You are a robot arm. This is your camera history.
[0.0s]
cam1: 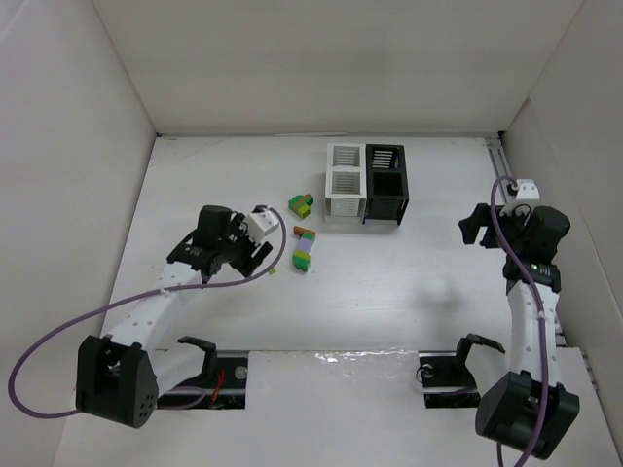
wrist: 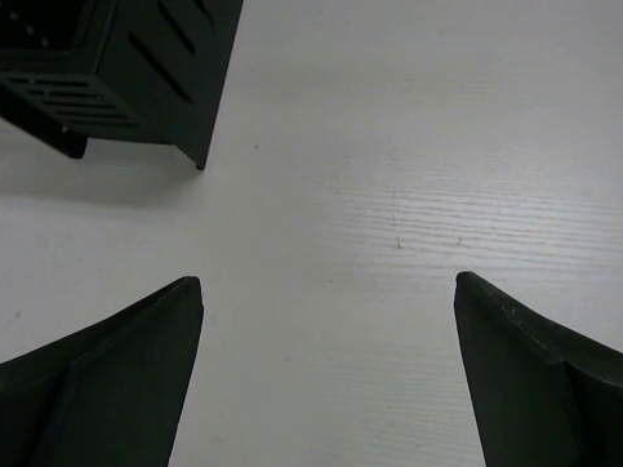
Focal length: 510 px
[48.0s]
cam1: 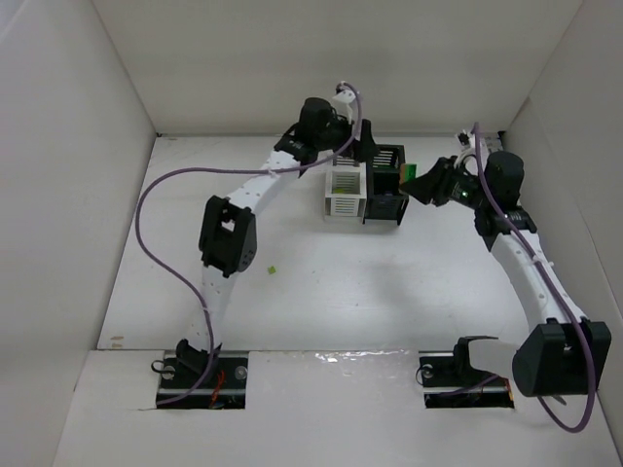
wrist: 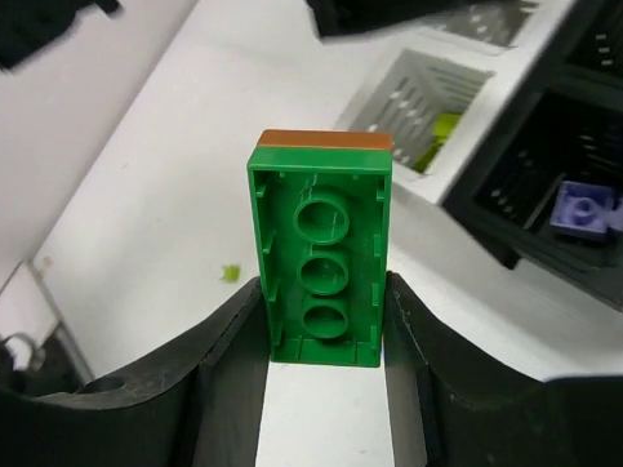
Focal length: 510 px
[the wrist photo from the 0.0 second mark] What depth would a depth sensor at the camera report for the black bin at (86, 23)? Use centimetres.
25.1 centimetres.
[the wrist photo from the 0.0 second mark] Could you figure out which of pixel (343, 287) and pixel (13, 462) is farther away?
Pixel (343, 287).
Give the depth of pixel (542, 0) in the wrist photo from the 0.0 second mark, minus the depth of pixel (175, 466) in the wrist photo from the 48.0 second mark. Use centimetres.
27.9 centimetres.
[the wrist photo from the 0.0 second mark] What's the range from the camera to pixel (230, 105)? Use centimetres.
37.7 centimetres.
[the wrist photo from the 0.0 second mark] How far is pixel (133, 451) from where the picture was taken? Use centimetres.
10.5 centimetres.
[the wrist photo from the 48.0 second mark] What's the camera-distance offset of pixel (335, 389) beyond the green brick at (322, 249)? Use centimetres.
30.8 centimetres.
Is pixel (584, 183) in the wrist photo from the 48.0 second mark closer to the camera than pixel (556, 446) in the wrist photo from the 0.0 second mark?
No.
